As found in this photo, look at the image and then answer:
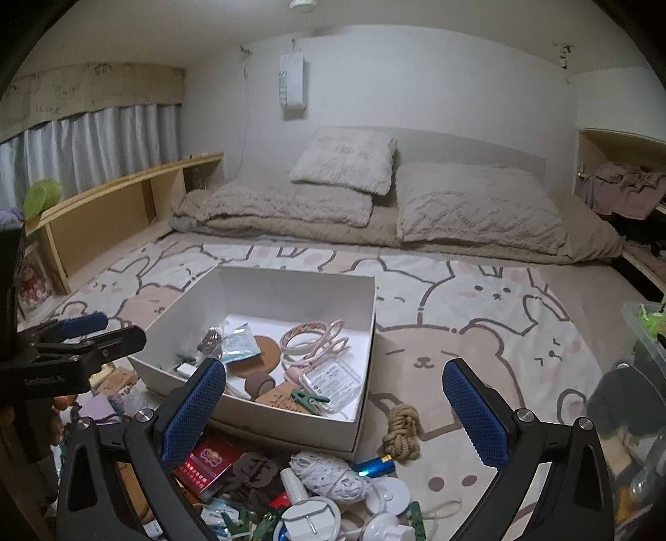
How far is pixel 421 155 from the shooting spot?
41.07 inches

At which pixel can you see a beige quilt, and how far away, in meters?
(478, 209), 0.752 meters

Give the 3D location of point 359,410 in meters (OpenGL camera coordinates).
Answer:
(0.023, -0.120, -0.227)

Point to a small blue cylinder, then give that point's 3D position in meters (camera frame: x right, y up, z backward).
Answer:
(377, 466), at (0.049, -0.213, -0.248)

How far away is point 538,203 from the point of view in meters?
0.711

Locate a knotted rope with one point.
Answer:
[403,427]

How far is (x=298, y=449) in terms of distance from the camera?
23.9 cm

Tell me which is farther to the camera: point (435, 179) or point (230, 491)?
point (435, 179)

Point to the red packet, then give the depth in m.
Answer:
(208, 460), 0.226 m

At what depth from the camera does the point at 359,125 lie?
1.033 metres

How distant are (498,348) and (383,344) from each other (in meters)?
0.228

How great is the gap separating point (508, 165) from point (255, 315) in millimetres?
1191

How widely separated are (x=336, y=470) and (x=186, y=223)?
3.487 ft

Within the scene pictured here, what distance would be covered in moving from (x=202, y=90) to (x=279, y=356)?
1549 millimetres

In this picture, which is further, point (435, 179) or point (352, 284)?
point (435, 179)

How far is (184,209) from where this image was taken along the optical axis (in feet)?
3.078

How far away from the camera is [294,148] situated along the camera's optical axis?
1149 mm

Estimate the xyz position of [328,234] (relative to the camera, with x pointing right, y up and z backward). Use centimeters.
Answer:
(-2.3, 17.4, -84.9)

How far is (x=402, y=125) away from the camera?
0.989 m

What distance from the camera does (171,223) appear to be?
0.960 m

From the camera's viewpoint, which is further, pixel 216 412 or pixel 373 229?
pixel 373 229
